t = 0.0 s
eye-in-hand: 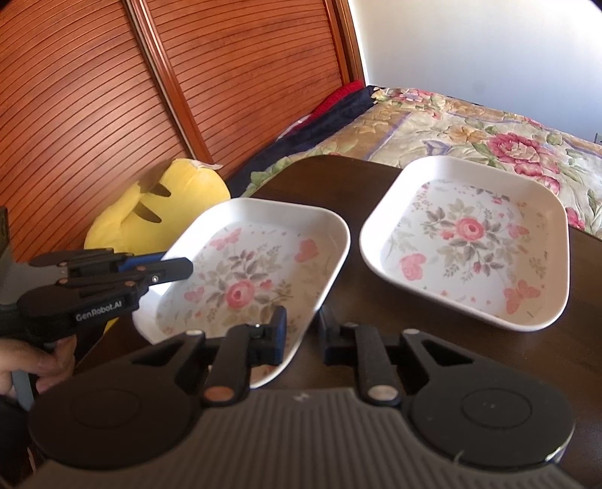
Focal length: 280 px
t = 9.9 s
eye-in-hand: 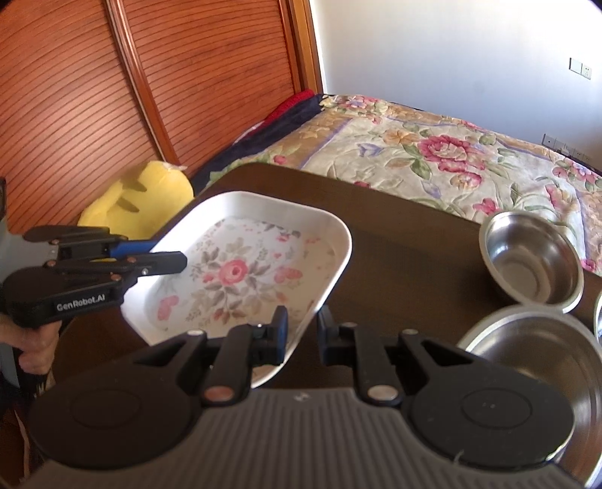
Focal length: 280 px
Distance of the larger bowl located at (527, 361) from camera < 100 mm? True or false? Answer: False.
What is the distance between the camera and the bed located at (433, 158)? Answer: About 852 mm.
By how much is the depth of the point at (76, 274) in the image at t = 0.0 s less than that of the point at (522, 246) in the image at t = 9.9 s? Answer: 70 mm.
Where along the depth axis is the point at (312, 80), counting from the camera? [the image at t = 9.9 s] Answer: About 1927 mm.
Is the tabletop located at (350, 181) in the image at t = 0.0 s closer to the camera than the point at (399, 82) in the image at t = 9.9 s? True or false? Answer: True.
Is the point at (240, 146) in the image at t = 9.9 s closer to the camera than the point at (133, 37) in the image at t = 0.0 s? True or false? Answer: False.
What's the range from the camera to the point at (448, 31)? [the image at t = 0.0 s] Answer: About 1157 mm.
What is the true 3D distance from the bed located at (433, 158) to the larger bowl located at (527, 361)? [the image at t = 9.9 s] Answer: About 834 mm.
